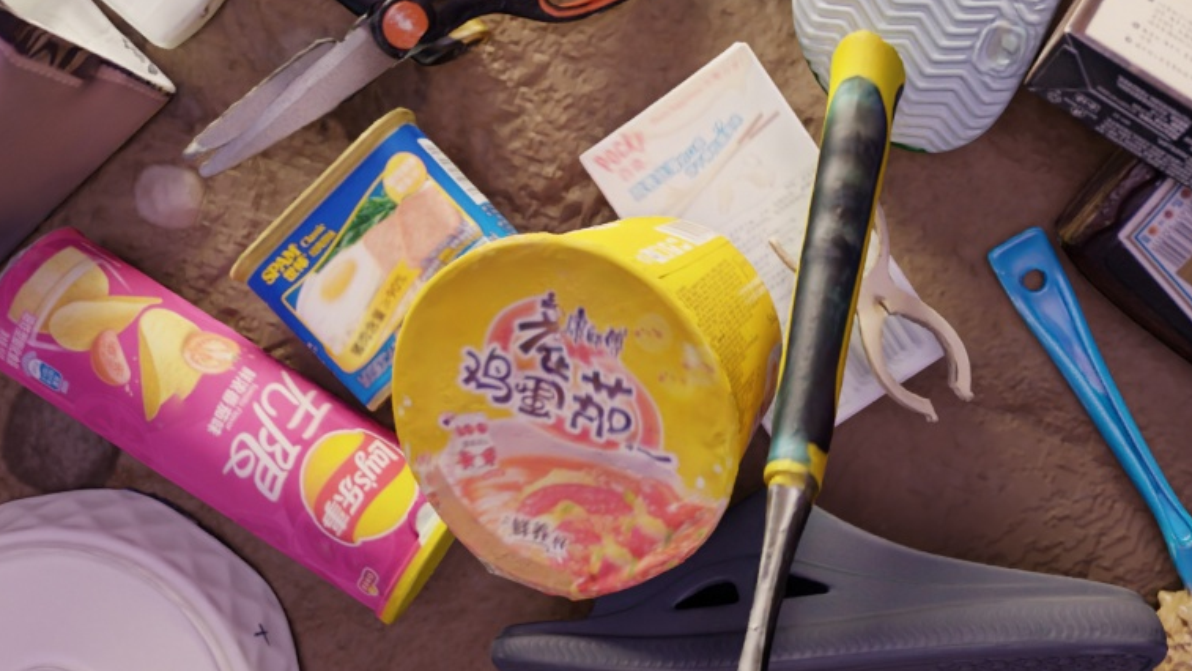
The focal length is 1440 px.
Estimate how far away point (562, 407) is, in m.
0.511
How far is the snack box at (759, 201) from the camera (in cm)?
61.3
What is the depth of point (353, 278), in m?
0.584
